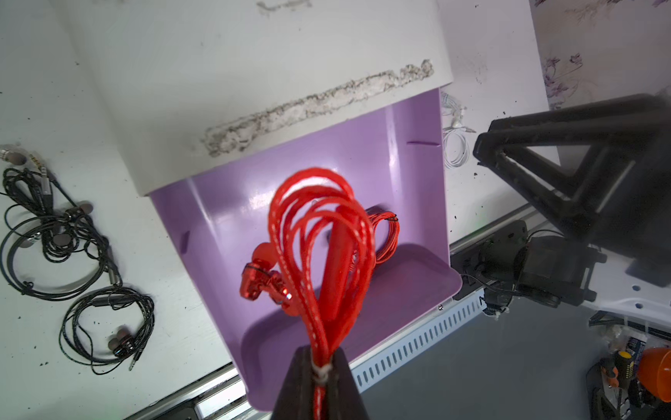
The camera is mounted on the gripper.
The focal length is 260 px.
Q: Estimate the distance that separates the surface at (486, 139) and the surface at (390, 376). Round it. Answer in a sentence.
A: The distance is about 15 inches.
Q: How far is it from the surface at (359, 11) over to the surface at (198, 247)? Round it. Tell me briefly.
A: approx 6 inches
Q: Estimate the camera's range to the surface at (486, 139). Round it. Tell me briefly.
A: About 7 inches from the camera.
